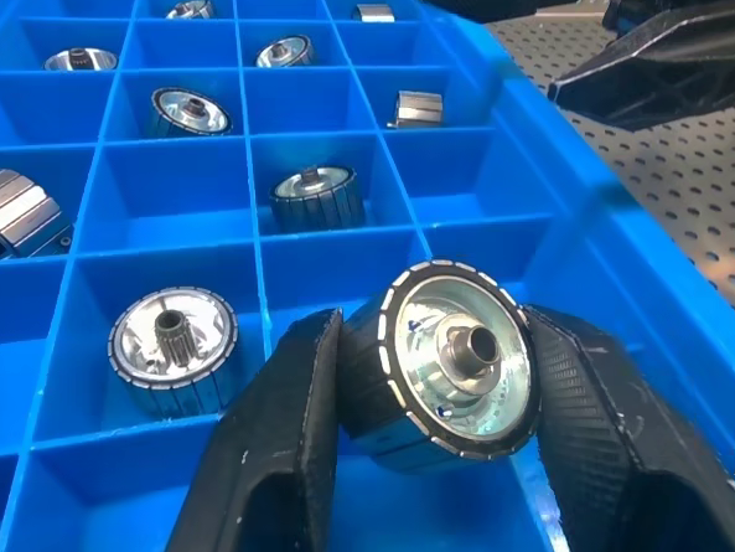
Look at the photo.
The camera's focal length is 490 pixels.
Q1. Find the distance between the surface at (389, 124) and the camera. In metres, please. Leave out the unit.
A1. 0.236

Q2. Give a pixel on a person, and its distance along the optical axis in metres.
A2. not in view

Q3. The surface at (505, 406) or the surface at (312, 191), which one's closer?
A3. surface at (505, 406)

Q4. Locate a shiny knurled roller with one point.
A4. (443, 365)

